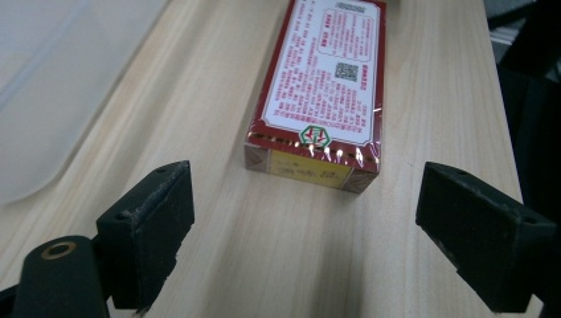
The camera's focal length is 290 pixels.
Input: 3 inches — is the surface at <201, 106> closer than that to the camera? Write 1 for yes and 0 for no.
Output: 0
Input: Measure the straight-line distance from the surface at <533, 288> to the surface at <201, 106>. Give it in inches.
Output: 6.0 inches
Input: Check whether the distance from the camera to the surface at <533, 288> exceeds 1 inch. Write 1 for yes and 0 for no.
Output: 1
Input: Distance between the surface at <490, 60> and the surface at <286, 92> please
Give it in inches.
Output: 6.4 inches
Input: How far from the camera would you say the surface at <286, 92> is (inches)?
Output: 5.5 inches
Input: How much distance lies between the surface at <282, 157> and the surface at <65, 198>, point to point (inches)?
Output: 4.0 inches
